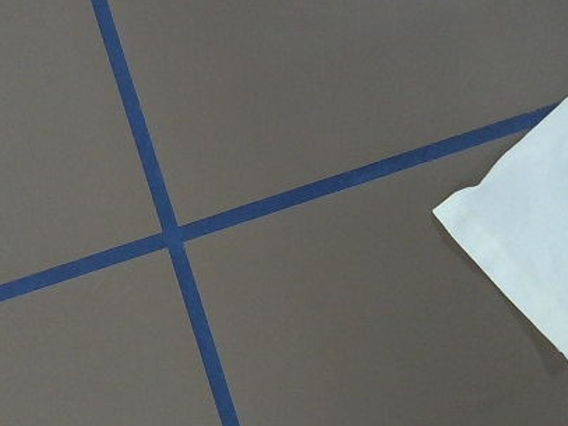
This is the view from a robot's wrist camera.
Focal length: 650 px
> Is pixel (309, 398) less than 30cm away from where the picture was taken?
Nope.
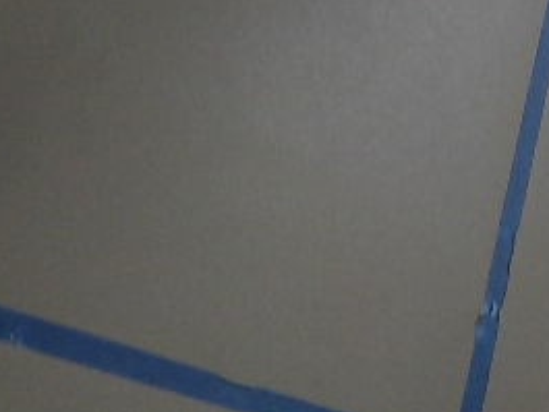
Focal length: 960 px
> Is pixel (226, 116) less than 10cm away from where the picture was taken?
Nope.
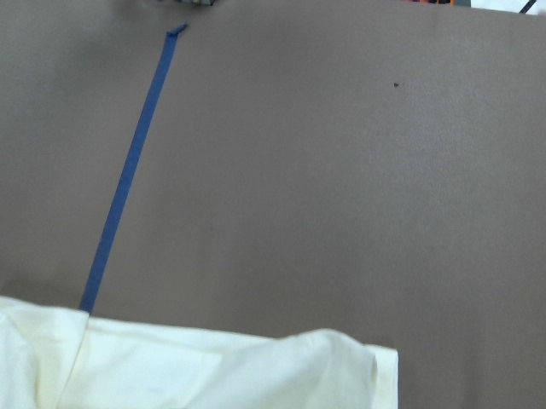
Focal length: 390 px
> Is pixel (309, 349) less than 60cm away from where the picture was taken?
Yep.
